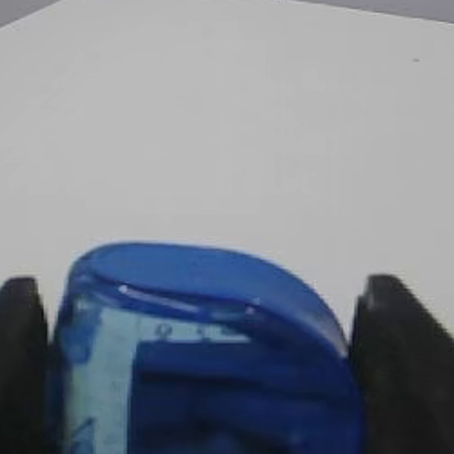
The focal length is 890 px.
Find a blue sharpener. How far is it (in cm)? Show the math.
Position in the image: (202, 400)
Opposite edges: (49, 401), (360, 401)
Span in the image = 360 - 49 = 311 px
Real span ≈ 3.6 cm
Distance = focal length × real span / span in the image = 890 × 3.6 / 311 = 10.3 cm
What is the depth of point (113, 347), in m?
0.102
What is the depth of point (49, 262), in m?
0.523
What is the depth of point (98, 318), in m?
0.103
